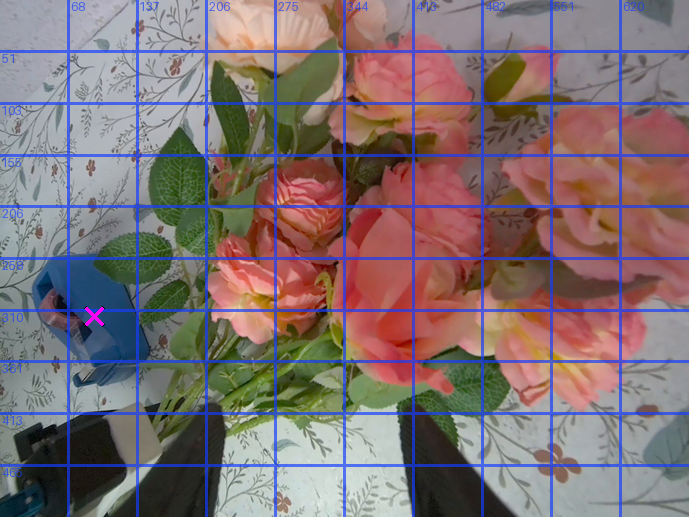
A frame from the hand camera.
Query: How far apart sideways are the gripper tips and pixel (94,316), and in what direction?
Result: 194 mm left
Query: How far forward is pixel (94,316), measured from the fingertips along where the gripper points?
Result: about 153 mm
